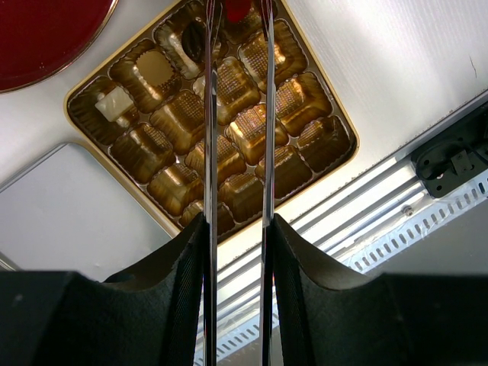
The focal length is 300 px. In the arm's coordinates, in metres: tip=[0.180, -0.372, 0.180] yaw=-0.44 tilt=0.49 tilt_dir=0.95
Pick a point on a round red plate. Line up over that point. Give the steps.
Round red plate: at (44, 33)
Spot straight below the gripper: (225, 151)
Error right in the image ≈ -0.146 m
Error up in the image ≈ 0.095 m
Image right, in the arm's axes = (cos(yaw), sin(yaw)) = (cos(-0.44), sin(-0.44)) = (0.905, -0.426)
Image up, in the arm's axes = (-sin(yaw), cos(yaw)) = (0.426, 0.905)
Move = error right × image right + error up × image up = -0.146 × (0.905, -0.426) + 0.095 × (0.426, 0.905) = (-0.092, 0.148) m
New position = tip + move = (0.180, -0.372) + (-0.092, 0.148) = (0.088, -0.224) m
Distance to move = √((-0.092)² + 0.148²) = 0.174 m
Lined up before the move (within 0.02 m)? 0.174 ≥ 0.02, so no
